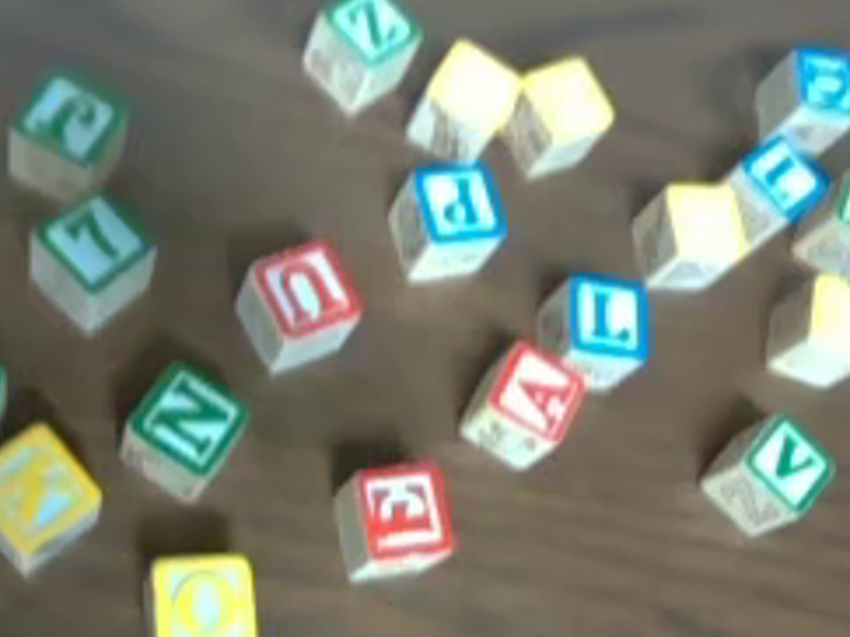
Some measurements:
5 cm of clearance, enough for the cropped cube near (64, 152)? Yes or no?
yes
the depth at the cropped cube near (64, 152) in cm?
approx. 37.6 cm
